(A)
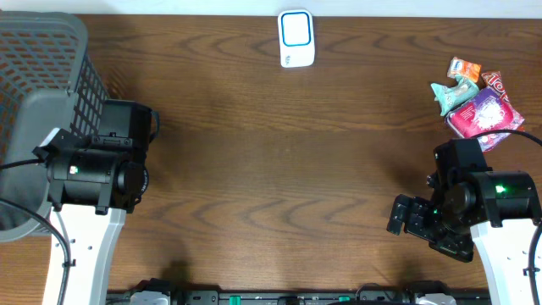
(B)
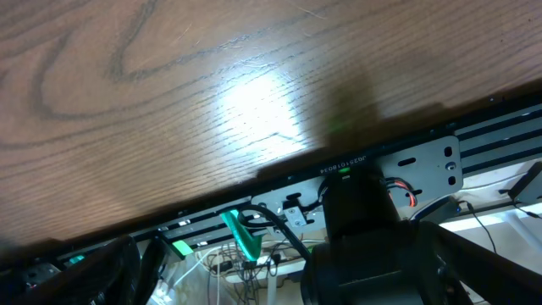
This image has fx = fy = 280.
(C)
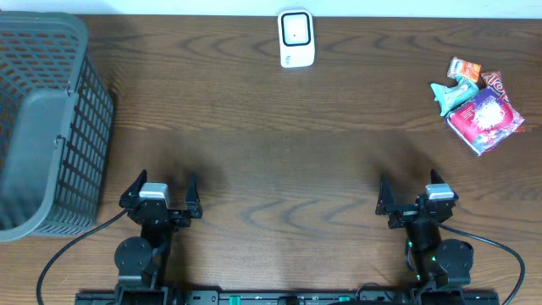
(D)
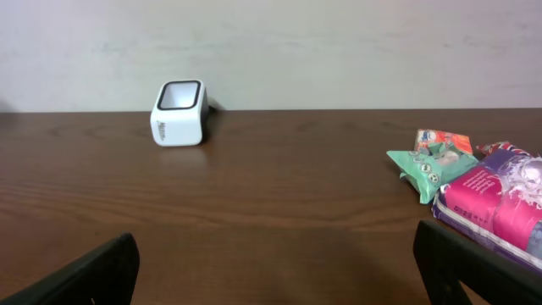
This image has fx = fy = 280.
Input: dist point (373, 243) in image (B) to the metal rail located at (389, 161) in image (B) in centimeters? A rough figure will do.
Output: About 10 centimeters
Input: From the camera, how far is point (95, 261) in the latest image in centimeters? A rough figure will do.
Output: About 7 centimeters
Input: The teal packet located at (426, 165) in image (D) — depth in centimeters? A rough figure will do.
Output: About 34 centimeters
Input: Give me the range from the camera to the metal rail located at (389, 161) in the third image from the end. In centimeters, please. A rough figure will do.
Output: About 25 centimeters
